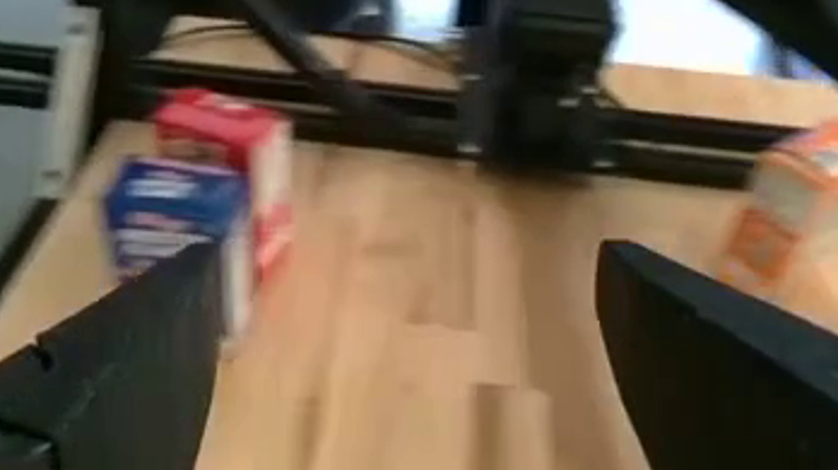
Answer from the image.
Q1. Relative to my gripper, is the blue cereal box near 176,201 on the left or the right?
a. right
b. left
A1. b. left

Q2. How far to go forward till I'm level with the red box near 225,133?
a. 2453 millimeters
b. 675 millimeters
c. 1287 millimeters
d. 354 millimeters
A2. d. 354 millimeters

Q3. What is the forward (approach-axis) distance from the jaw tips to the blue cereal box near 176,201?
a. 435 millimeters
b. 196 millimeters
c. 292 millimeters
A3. c. 292 millimeters

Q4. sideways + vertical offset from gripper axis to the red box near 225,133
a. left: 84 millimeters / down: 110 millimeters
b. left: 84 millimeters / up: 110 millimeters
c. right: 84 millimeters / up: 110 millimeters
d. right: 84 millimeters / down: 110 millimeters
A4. a. left: 84 millimeters / down: 110 millimeters

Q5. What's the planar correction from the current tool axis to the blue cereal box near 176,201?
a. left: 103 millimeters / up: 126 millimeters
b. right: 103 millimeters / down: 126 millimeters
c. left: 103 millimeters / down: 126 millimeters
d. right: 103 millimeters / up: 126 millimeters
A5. c. left: 103 millimeters / down: 126 millimeters

